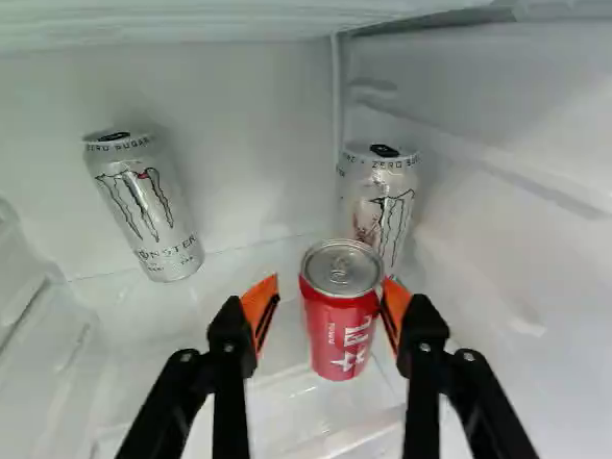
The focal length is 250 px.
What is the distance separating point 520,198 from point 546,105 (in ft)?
0.15

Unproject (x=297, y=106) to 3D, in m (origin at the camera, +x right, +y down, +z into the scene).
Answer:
(-0.009, -0.144, 0.301)

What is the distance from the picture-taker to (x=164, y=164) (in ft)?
0.80

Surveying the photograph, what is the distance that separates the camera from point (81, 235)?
30.3cm

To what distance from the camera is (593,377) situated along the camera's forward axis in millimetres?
111

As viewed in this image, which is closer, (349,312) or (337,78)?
(349,312)

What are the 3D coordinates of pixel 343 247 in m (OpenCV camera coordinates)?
(0.026, 0.012, 0.167)

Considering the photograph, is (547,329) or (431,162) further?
(431,162)

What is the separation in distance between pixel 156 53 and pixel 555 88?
30.8 centimetres

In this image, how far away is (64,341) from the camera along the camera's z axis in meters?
0.30

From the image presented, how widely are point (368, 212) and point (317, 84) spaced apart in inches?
7.60

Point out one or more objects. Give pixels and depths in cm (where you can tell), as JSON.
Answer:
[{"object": "silver can", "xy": [389, 203], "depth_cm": 17.8}, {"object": "clear shelf", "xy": [288, 411]}]

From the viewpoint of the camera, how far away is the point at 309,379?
1.160 ft

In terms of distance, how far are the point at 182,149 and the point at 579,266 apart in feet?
1.12

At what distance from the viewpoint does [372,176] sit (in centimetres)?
17.1

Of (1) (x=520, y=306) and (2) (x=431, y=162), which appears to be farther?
(2) (x=431, y=162)

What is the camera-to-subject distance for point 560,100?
4.21 inches

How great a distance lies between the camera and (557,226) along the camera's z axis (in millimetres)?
117
